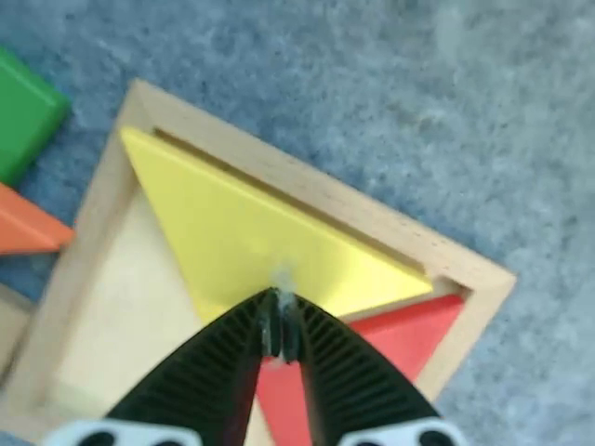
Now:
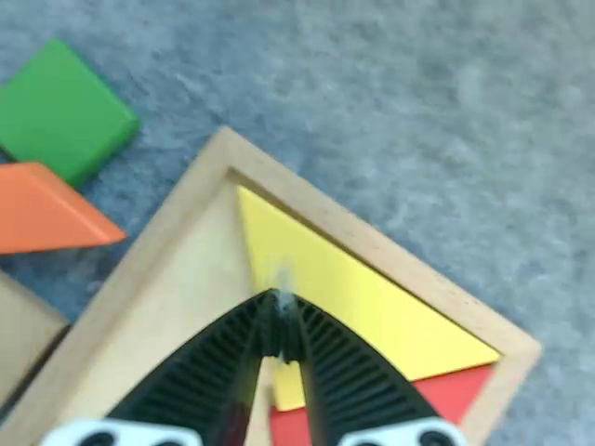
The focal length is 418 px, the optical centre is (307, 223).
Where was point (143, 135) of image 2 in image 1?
[76, 116]
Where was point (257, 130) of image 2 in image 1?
[201, 101]
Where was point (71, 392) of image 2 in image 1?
[61, 374]
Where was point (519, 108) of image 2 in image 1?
[511, 49]
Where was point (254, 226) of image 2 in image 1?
[209, 216]
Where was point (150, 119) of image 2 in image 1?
[79, 97]
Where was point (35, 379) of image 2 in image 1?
[26, 367]
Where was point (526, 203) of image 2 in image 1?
[510, 164]
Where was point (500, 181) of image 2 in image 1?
[482, 141]
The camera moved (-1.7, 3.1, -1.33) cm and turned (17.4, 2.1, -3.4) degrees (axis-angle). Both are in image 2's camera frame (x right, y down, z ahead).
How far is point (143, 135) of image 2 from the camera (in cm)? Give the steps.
In image 1: (76, 116)
Lens distortion: small
With the camera's turn undone = (76, 116) rotated by (-17.4, -2.1, 3.4) degrees = (67, 231)
Disparity in y = 231 − 135 = 96 px
Pixels from centre = 231 − 223 = 8 px
Depth = (focal length × move down − pixels from centre × move ahead) / disparity = (418 × 3.1 − 8 × (-1.33)) / 96 = (1295.8 − (-10.64)) / 96 = 1306.44 / 96 = 13.6 cm
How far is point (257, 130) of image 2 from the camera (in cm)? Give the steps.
In image 1: (201, 101)
Lens distortion: small
With the camera's turn undone = (201, 101) rotated by (-17.4, -2.1, 3.4) degrees = (193, 224)
Disparity in y = 224 − 130 = 94 px
Pixels from centre = 224 − 223 = 1 px
Depth = (focal length × move down − pixels from centre × move ahead) / disparity = (418 × 3.1 − 1 × (-1.33)) / 94 = (1295.8 − (-1.33)) / 94 = 1297.13 / 94 = 13.8 cm
